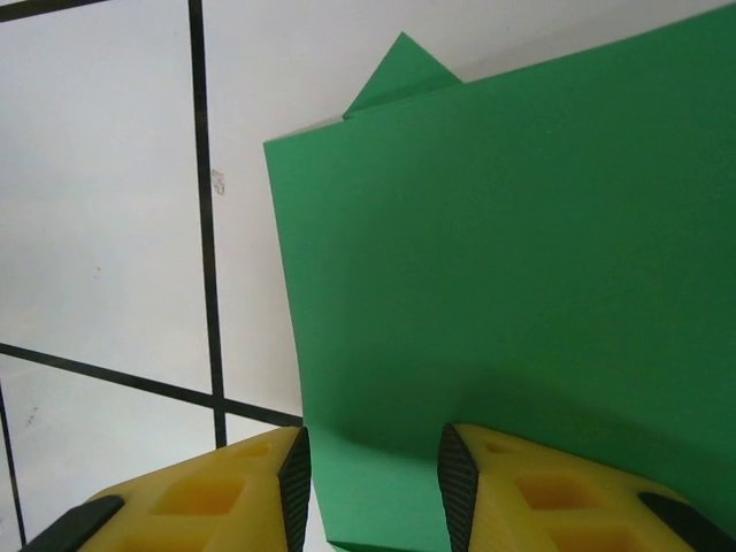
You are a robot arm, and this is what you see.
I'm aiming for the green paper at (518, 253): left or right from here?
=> right
